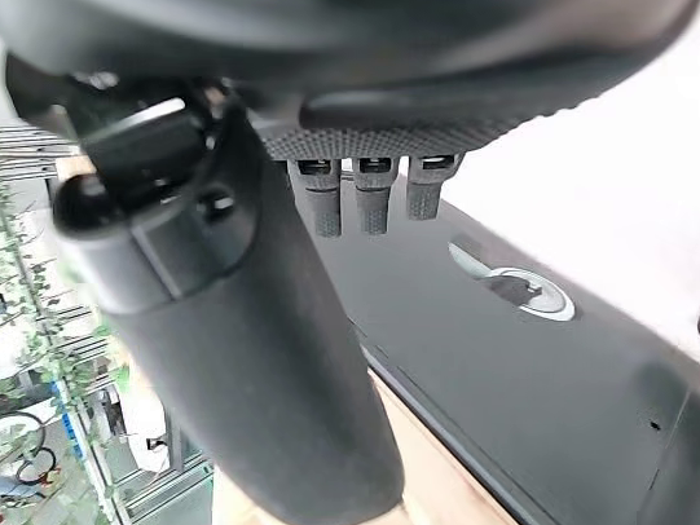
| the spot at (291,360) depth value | 6.6 cm |
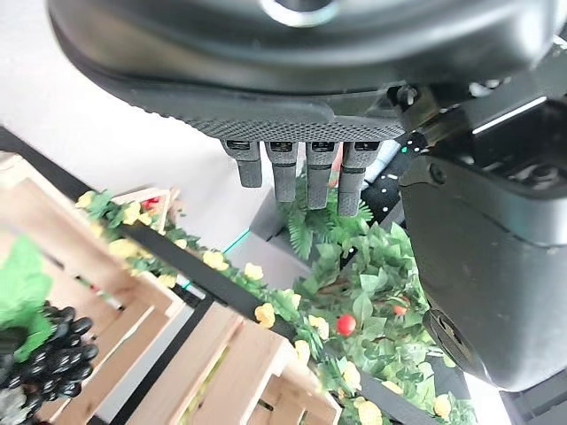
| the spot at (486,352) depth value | 8.2 cm |
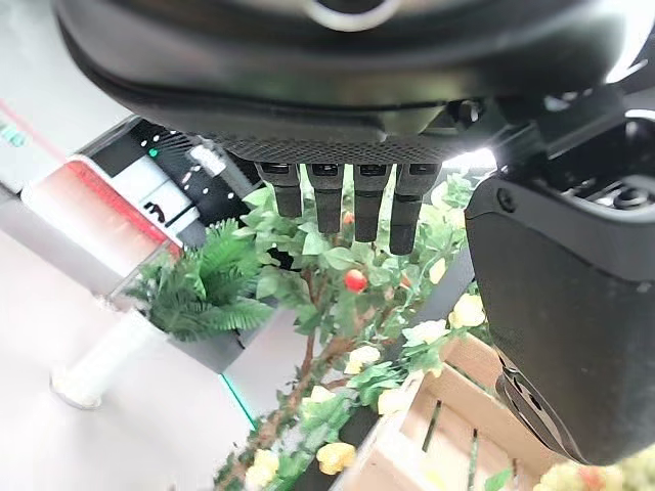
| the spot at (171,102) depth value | 5.2 cm |
